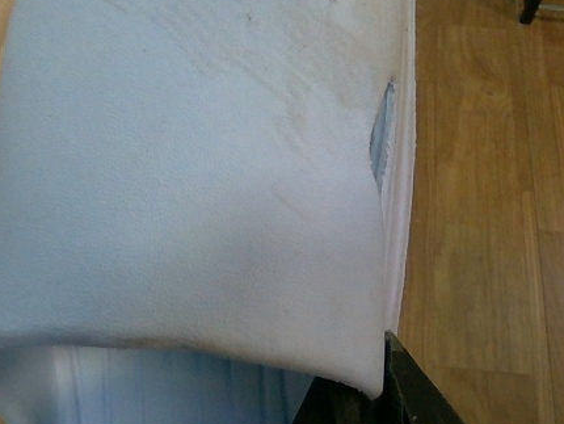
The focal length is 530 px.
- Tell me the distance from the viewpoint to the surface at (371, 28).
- Looks like 9.5 centimeters.
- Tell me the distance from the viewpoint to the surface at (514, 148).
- Looks like 64.6 centimeters.
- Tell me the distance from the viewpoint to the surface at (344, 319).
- Looks like 7.5 centimeters.
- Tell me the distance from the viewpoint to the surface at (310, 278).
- Looks like 7.3 centimeters.
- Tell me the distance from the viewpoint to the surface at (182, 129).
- Looks like 7.5 centimeters.
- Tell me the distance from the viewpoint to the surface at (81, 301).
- Looks like 6.7 centimeters.
